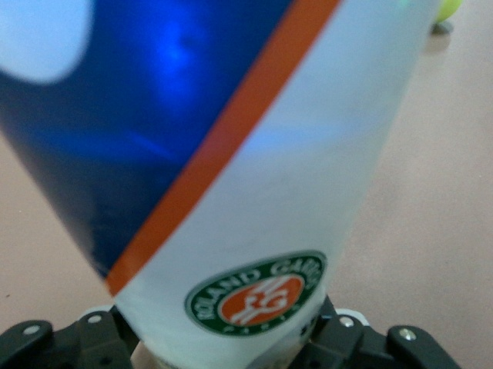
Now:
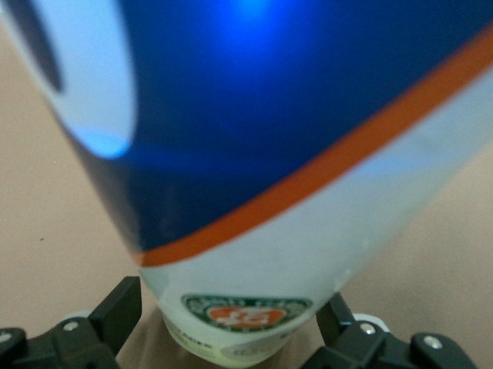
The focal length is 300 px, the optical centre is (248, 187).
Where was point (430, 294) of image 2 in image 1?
[426, 290]
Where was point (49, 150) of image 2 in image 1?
[14, 199]
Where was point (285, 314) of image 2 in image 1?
moved
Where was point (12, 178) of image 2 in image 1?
out of view
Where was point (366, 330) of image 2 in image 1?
on the gripper
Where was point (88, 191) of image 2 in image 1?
[56, 236]
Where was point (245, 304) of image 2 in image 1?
moved
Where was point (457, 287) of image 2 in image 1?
[454, 278]
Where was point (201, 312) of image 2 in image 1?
moved
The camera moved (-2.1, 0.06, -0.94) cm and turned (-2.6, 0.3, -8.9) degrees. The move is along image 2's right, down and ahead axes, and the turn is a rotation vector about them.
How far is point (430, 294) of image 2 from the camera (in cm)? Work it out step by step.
In image 1: (426, 290)
Lens distortion: small
Without the rotation = (426, 290) rotated by (2.6, -0.3, 8.9) degrees = (404, 300)
Parallax in x = 404 - 430 = -26 px
Pixels from centre = 404 - 248 = 156 px
Depth = (focal length · move right - pixels from centre · move ahead) / parallax = (300 · (-2.1) - 156 · (-0.94)) / (-26) = (-630 - (-146.64)) / (-26) = -483.36 / (-26) = 18.6 cm
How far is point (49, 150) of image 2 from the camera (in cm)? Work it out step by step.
In image 1: (14, 199)
Lens distortion: small
Without the rotation = (14, 199) rotated by (2.6, -0.3, 8.9) degrees = (13, 149)
Parallax in x = 13 - 49 = -36 px
Pixels from centre = 13 - 248 = -235 px
Depth = (focal length · move right - pixels from centre · move ahead) / parallax = (300 · (-2.1) - (-235) · (-0.94)) / (-36) = (-630 - 220.9) / (-36) = -850.9 / (-36) = 23.6 cm
